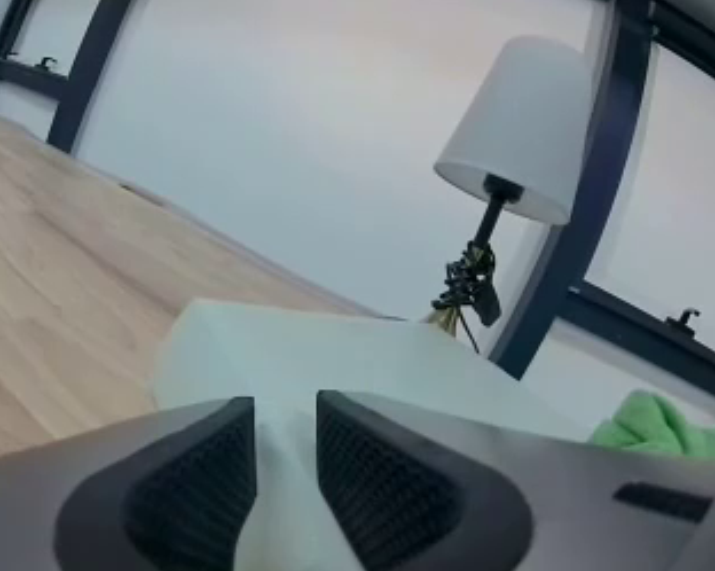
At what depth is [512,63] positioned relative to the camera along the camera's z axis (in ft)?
1.041

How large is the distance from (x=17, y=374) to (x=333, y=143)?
86.9cm

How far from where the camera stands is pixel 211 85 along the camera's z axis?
878mm

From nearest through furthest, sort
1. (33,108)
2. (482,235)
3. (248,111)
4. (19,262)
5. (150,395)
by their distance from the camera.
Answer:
(150,395) < (19,262) < (482,235) < (248,111) < (33,108)

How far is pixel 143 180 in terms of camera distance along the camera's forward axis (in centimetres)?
95.4

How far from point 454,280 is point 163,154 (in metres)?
0.985

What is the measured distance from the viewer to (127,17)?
34.13 inches

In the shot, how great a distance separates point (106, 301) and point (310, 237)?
2.360 ft

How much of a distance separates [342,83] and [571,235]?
2.246 feet

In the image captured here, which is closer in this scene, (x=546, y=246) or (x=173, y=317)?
(x=173, y=317)

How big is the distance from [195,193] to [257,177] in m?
0.213

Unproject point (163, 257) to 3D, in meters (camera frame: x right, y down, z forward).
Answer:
(-0.206, -0.025, 0.332)

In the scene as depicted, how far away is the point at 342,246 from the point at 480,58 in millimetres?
619

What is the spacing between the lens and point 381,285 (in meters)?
0.906

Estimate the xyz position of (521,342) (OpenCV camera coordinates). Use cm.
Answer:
(38.6, 13.9, 81.5)

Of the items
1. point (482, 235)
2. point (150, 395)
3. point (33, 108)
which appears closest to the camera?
point (150, 395)

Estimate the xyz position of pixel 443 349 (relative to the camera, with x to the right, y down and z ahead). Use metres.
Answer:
(0.063, 0.047, 0.257)

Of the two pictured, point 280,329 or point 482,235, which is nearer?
point 280,329

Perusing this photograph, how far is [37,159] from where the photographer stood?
40.7 centimetres

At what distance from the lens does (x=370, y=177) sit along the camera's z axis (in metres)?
0.867

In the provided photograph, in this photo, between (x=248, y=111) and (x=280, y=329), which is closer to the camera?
(x=280, y=329)

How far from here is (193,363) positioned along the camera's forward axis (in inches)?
5.44

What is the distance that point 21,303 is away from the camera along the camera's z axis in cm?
15.0
